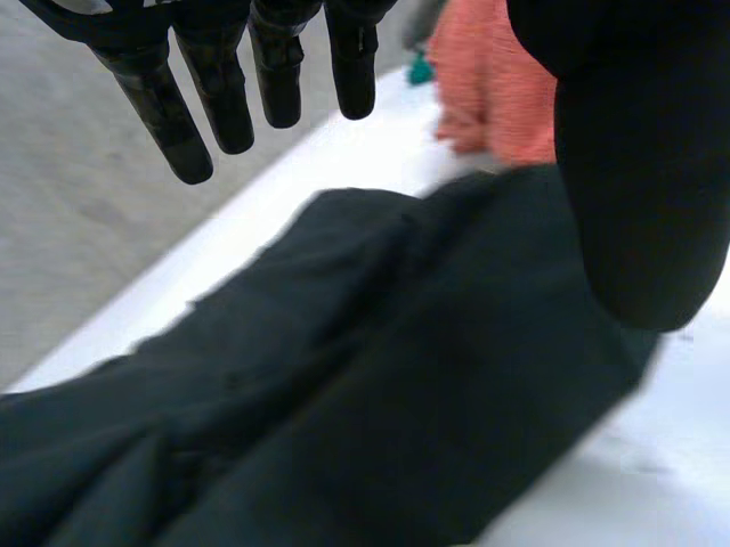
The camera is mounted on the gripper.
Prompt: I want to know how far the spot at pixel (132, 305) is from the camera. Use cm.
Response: roughly 57.0 centimeters

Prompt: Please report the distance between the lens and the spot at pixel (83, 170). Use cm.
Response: roughly 61.1 centimeters

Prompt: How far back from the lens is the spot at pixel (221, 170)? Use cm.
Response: roughly 74.4 centimeters

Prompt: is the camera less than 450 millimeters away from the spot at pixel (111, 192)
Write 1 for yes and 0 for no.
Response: 0

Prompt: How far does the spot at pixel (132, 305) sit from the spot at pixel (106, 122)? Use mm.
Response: roughly 270 millimeters

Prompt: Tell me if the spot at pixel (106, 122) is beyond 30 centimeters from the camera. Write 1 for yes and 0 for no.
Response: 1

